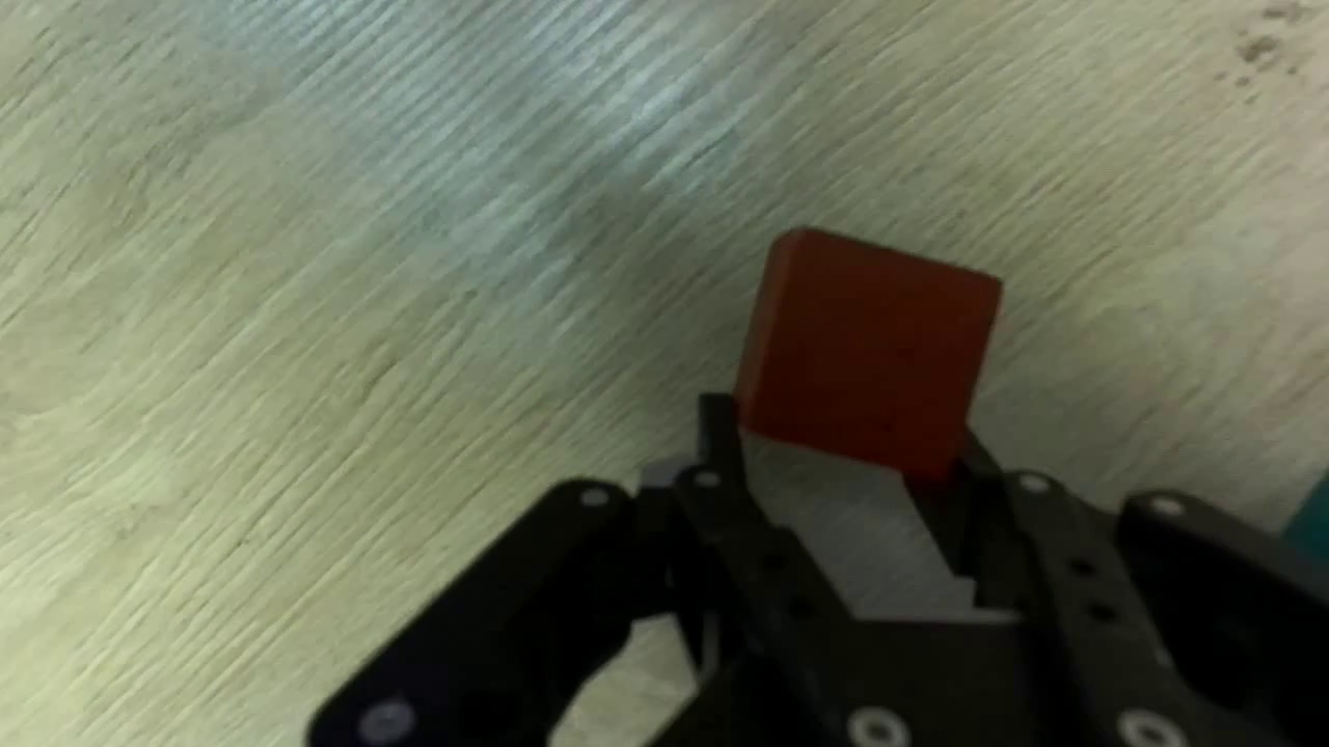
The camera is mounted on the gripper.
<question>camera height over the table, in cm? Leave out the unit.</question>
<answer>19.5</answer>
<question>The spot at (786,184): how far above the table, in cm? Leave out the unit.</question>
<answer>0.0</answer>
